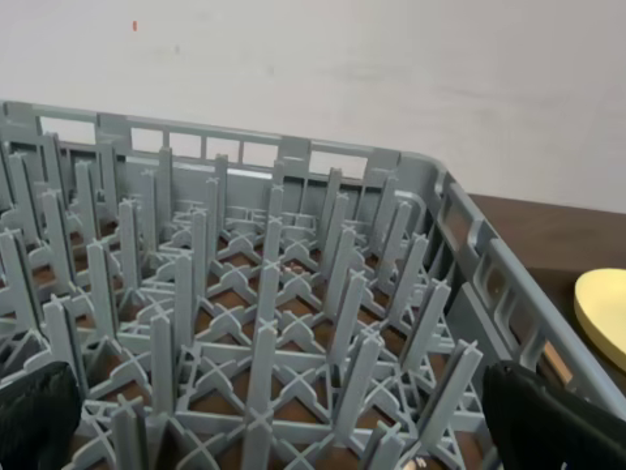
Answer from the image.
Q1. How much further from the lens than the spot at 133,397 is the spot at 577,102?
a: 0.62 m
b: 1.13 m
c: 0.34 m
d: 2.07 m
A1. c

Q2. Answer this for the image: the spot at 35,99 closer to the camera than the spot at 582,414?
a: No
b: Yes
A2. a

Q3. Estimate the camera's range to the spot at 539,67.
a: 0.57 m
b: 1.14 m
A3. a

Q4. Which is the closer of the two, the spot at 511,167 or the spot at 241,366?
a: the spot at 241,366
b: the spot at 511,167
A4. a

